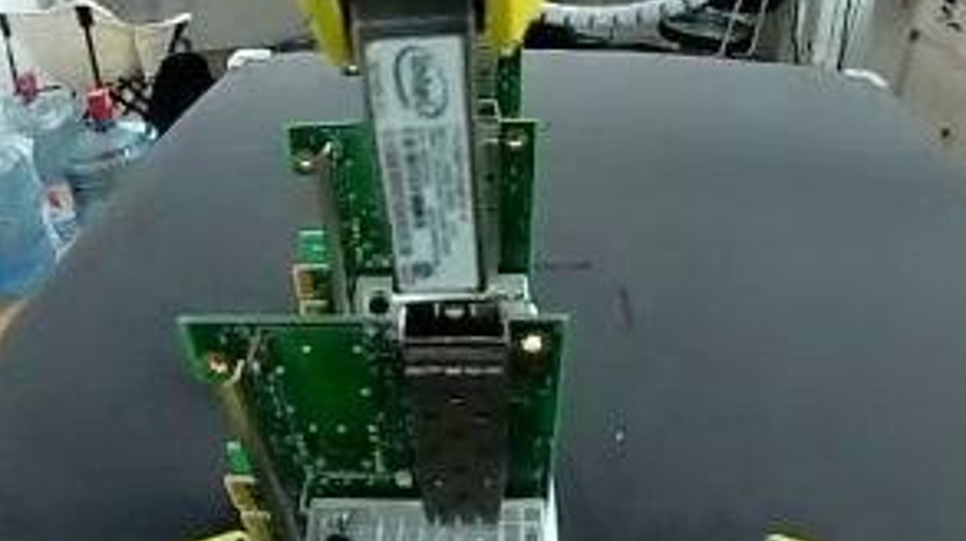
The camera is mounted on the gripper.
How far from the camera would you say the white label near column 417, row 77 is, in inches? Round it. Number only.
4
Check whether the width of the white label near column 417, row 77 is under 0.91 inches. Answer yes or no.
yes
